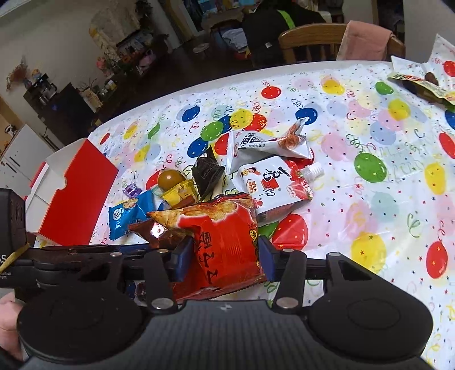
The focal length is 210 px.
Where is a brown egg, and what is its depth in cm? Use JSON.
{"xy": [169, 178], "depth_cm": 30.6}
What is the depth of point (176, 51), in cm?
356.0
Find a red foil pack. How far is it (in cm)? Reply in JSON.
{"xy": [223, 225], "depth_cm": 13.6}
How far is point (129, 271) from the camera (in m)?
0.08
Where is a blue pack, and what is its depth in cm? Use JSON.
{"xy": [131, 211], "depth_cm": 28.9}
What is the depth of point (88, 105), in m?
2.07
